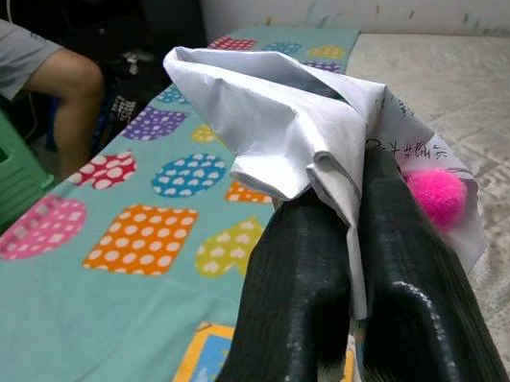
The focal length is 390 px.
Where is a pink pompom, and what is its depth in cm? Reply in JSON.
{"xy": [438, 196], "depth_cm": 10.0}
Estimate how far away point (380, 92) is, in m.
0.10
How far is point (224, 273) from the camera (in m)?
0.52
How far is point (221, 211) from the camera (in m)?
0.63
